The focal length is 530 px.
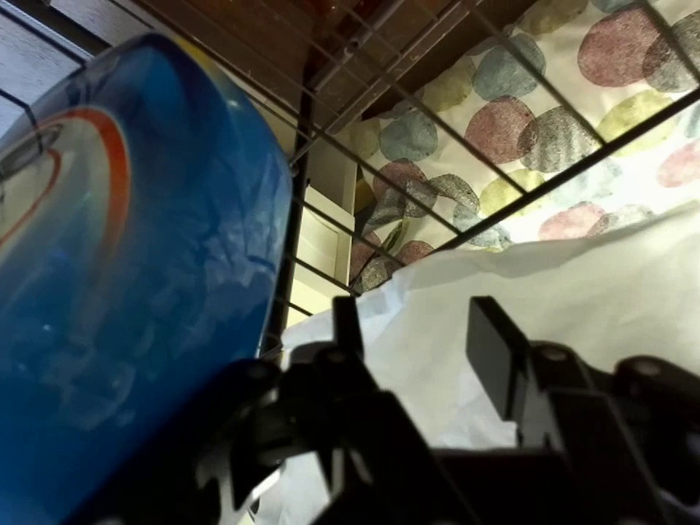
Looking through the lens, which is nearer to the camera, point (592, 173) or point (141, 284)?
point (141, 284)

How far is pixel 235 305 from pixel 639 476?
0.08 meters

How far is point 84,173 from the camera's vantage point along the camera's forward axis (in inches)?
4.15

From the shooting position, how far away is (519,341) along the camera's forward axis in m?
0.14

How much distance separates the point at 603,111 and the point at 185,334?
1042mm

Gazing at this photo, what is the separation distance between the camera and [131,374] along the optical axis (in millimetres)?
99

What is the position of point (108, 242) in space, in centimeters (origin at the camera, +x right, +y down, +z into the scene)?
(-4.8, -0.4, 10.3)

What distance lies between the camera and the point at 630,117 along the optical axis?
0.98 m

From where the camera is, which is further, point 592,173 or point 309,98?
point 592,173

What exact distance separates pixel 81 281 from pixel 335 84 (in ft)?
1.41

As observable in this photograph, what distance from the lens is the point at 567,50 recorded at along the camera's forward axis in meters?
0.96

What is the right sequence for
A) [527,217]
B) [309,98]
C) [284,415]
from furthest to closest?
[527,217]
[309,98]
[284,415]

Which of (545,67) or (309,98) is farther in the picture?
(545,67)

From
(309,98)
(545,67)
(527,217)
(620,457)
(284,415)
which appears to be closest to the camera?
(620,457)

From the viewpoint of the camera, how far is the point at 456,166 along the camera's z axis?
1120 mm

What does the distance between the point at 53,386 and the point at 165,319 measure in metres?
0.02

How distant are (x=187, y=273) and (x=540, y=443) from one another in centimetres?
8.0

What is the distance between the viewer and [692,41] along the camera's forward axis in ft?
2.92

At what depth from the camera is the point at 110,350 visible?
97 mm

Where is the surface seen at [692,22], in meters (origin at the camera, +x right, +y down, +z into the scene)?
(0.536, -0.378, 0.877)

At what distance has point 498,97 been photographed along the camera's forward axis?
1.04 meters

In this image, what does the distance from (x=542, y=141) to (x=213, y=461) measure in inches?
41.75

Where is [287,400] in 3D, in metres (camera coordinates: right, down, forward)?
(-0.014, 0.030, 0.117)
